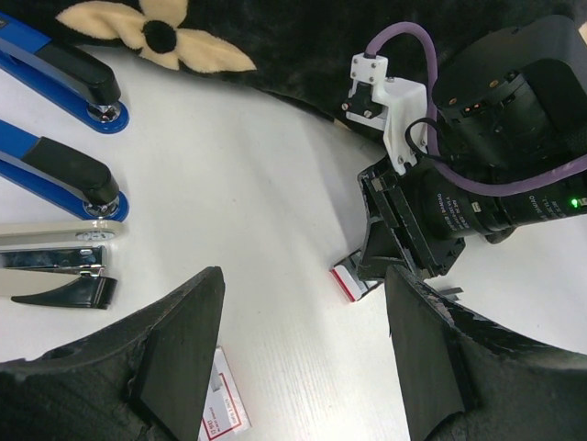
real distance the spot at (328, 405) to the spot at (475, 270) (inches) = 9
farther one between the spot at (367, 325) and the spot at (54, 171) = spot at (367, 325)
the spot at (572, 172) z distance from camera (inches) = 8
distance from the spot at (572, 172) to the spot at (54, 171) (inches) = 13
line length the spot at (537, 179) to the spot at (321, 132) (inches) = 11
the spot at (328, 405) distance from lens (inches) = 14
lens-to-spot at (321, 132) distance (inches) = 18
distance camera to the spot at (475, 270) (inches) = 17
